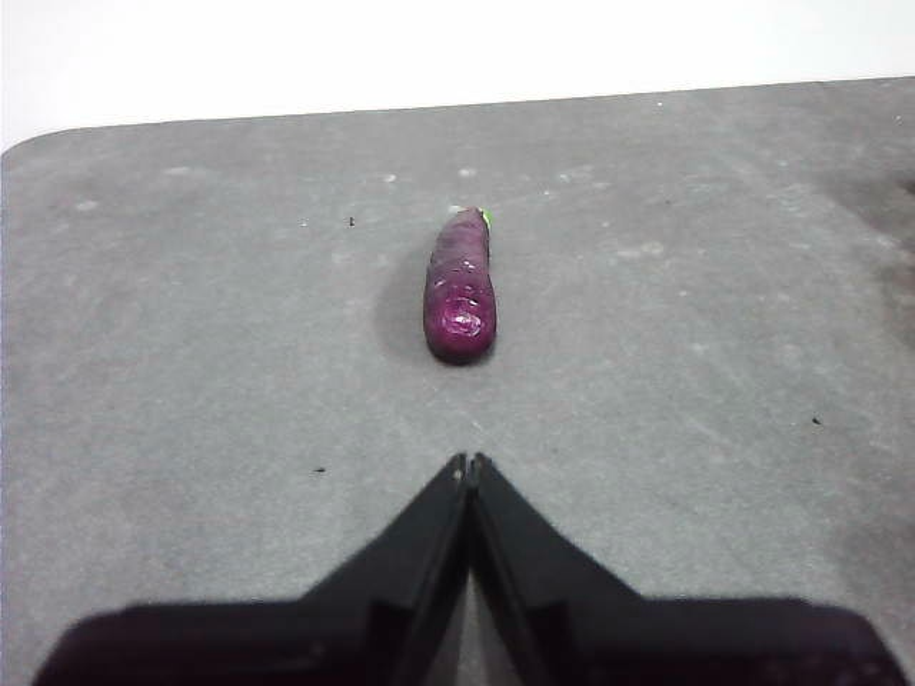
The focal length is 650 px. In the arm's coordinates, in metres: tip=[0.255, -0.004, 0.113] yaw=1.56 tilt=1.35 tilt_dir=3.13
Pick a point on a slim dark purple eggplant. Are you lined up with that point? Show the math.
Slim dark purple eggplant: at (459, 306)
Where the gripper would land if it went straight down: below the image
Error right in the image ≈ -0.005 m
Error up in the image ≈ 0.177 m
Image right, in the arm's axes = (cos(yaw), sin(yaw)) = (cos(1.56), sin(1.56)) = (0.011, 1.000)
Image up, in the arm's axes = (-sin(yaw), cos(yaw)) = (-1.000, 0.011)
Move = error right * image right + error up * image up = -0.005 * (0.011, 1.000) + 0.177 * (-1.000, 0.011) = (-0.177, -0.003) m
New position = tip + move = (0.255, -0.004) + (-0.177, -0.003) = (0.078, -0.007) m
Distance to move = sqrt((-0.177)^2 + (-0.003)^2) = 0.177 m
Lined up (within 0.02 m)? 0.177 >= 0.02, so no
